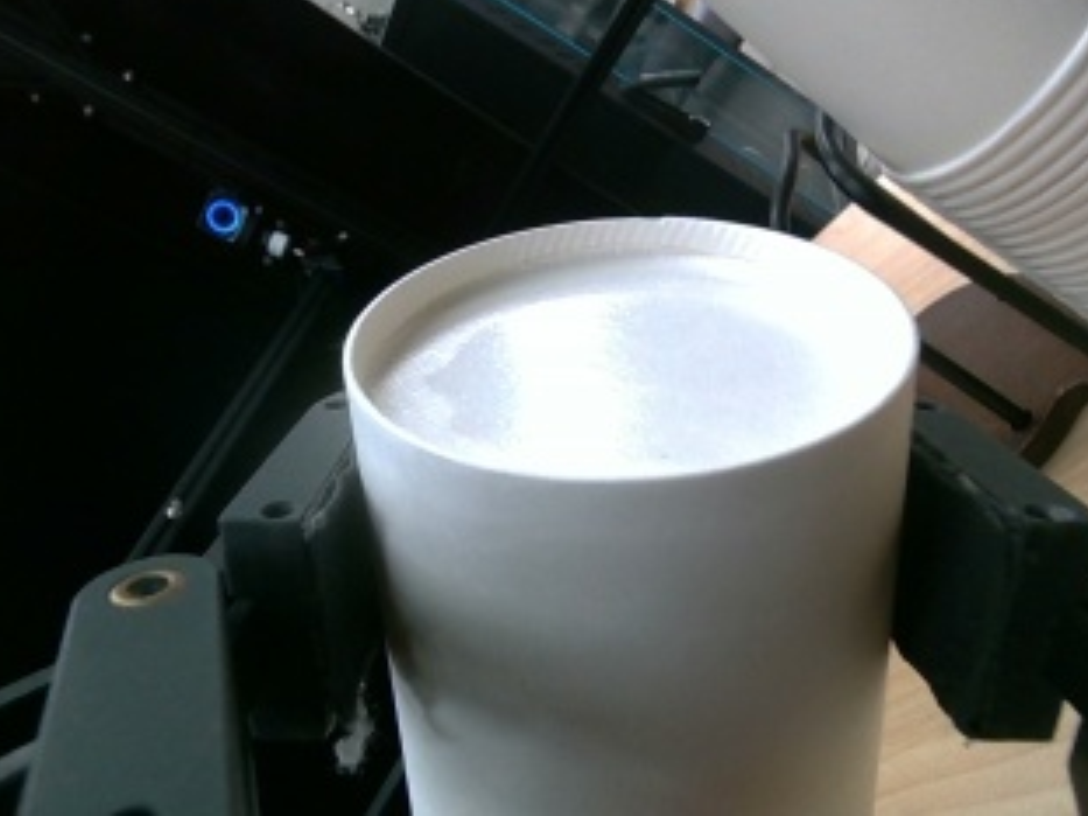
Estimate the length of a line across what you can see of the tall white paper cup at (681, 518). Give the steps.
True size ≈ 5.1 cm
Opposite edges: (376, 518), (897, 518)
Apparent size = 897 - 376 = 521 px
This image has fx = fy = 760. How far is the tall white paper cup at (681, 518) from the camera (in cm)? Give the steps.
Depth = focal length · true size / apparent size = 760 · 5.1 / 521 = 7.4 cm
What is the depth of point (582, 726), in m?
0.07
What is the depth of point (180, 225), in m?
1.30
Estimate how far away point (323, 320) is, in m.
1.37
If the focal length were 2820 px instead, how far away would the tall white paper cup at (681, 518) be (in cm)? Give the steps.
Depth = focal length · true size / apparent size = 2820 · 5.1 / 521 = 27.6 cm
